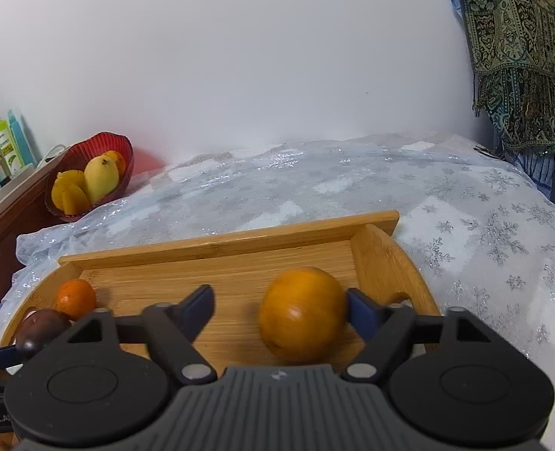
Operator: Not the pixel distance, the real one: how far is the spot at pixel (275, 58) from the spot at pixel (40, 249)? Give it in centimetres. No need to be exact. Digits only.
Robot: 53
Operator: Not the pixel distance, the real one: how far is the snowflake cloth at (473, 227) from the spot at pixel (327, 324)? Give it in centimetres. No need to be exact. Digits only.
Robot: 19
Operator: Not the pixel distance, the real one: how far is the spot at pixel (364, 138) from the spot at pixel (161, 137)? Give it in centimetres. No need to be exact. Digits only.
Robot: 42
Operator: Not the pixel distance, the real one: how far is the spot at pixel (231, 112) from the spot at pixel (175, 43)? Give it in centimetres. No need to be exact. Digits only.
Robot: 19
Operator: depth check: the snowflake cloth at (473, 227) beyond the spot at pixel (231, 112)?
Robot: no
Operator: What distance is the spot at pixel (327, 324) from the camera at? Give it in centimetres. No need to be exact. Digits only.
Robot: 12
